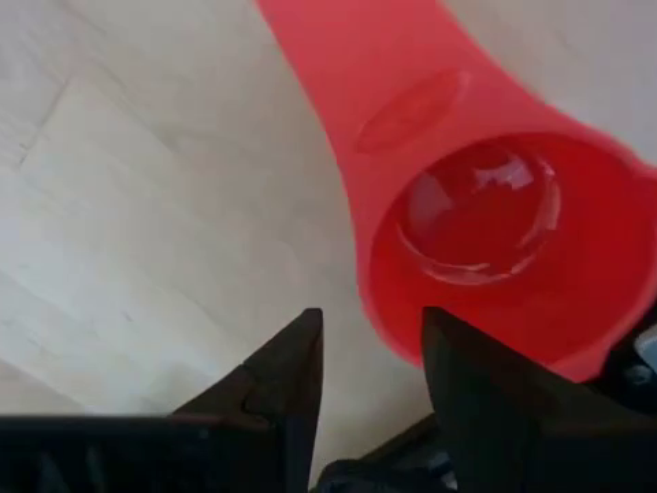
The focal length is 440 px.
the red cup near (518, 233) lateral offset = 5.1 centimetres right
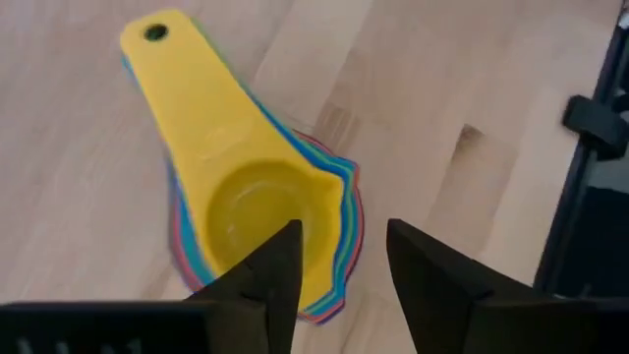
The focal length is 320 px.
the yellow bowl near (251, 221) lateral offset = 3.8 centimetres left
